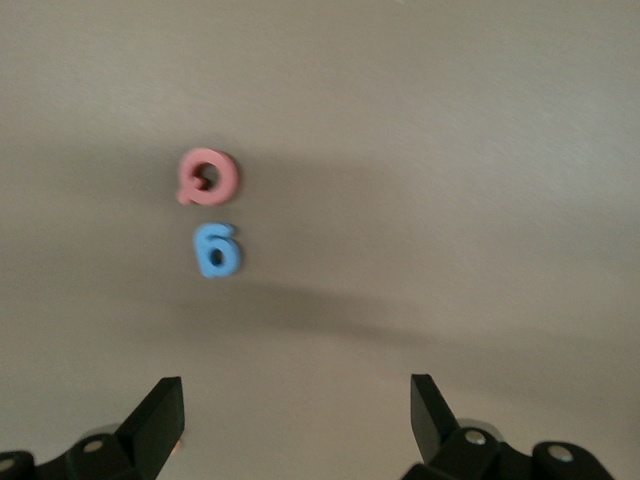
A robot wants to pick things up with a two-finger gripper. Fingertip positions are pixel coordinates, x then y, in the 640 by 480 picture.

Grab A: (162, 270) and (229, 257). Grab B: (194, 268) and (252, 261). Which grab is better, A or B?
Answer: B

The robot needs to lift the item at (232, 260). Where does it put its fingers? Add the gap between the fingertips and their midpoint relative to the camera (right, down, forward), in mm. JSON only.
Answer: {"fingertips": [[185, 255], [254, 241]], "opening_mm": 46, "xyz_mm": [-64, 4, 239]}

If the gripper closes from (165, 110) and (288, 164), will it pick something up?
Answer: No

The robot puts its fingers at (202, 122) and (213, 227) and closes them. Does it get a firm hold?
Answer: No

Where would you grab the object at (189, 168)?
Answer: [[146, 184], [273, 169]]

